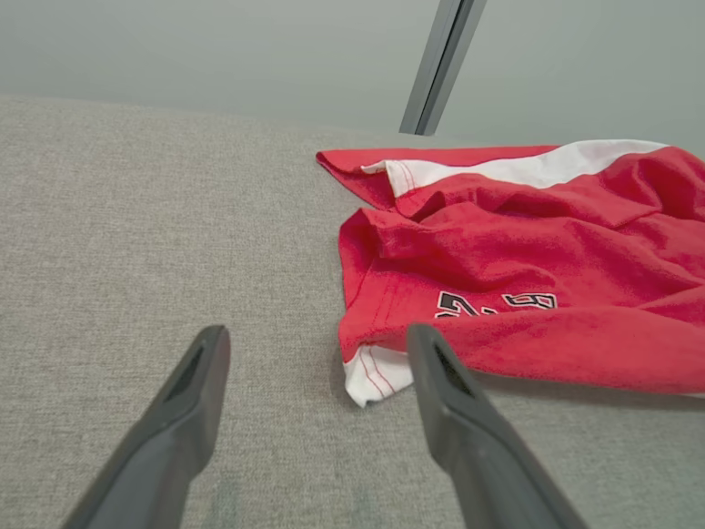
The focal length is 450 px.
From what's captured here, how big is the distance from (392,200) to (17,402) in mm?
223

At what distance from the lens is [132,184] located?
263 millimetres

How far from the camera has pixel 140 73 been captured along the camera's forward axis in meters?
0.575

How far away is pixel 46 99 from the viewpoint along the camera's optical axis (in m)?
0.337

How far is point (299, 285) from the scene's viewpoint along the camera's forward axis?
0.736ft

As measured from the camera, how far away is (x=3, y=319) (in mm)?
174

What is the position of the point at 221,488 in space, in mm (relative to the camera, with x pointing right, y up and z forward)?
(-45, -77, 145)

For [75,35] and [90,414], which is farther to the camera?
[75,35]

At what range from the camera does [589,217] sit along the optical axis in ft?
0.890

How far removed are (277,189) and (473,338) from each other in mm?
162

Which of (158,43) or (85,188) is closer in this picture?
(85,188)

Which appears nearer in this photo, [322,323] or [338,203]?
[322,323]

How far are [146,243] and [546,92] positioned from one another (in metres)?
0.703

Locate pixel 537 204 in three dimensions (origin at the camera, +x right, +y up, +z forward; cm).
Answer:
(10.0, 3.2, 25.2)

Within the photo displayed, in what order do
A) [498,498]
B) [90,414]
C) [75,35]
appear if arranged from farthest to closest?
[75,35] > [90,414] > [498,498]

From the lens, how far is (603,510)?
17.2 cm

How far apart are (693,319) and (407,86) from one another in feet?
1.764

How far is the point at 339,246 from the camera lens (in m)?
0.253

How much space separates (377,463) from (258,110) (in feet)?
1.893

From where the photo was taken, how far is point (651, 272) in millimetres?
252

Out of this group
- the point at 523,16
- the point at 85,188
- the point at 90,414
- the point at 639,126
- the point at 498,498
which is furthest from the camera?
the point at 639,126

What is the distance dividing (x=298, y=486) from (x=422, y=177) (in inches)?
8.01

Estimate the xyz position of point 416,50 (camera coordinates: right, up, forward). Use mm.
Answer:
(86, 295, 648)
